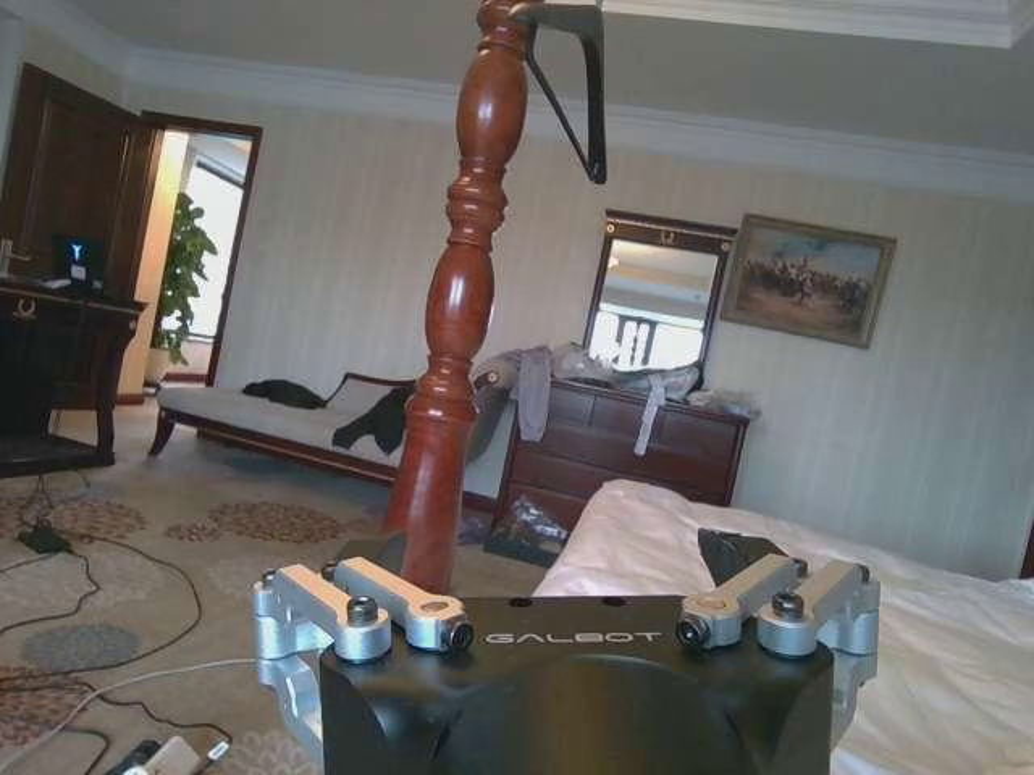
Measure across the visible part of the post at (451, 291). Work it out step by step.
Physical span: about 7.4 cm
Edges: (430, 288), (492, 298)
Span in pixels = sqrt((492 - 430)^2 + (298 - 288)^2) = 63 px
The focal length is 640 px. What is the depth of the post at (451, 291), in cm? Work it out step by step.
Distance = focal length * physical span / span in pixels = 640 * 7.4 / 63 = 75.2 cm
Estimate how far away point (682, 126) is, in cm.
364.6
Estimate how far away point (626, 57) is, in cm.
310.9
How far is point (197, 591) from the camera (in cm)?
197.3
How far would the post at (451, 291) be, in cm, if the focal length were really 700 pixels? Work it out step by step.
Distance = focal length * physical span / span in pixels = 700 * 7.4 / 63 = 82.2 cm
